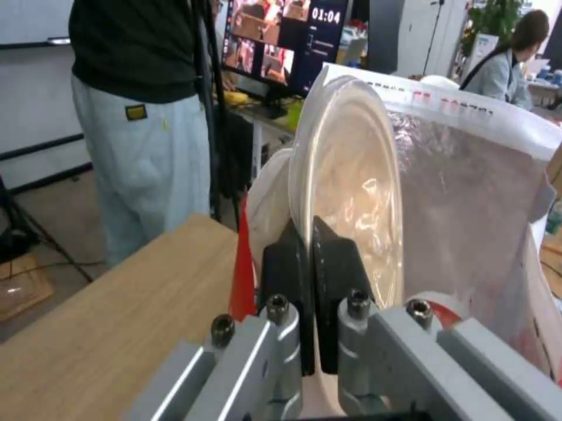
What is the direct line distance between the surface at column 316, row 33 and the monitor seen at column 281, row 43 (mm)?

approximately 157 mm

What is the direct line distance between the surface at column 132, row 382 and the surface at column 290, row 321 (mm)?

approximately 380 mm

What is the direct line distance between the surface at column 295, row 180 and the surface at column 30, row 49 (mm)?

approximately 2623 mm

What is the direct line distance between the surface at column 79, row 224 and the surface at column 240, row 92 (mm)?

approximately 1345 mm

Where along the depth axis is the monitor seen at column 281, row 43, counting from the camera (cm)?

approximately 117.7 cm

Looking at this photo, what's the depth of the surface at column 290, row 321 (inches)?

approximately 3.7 in

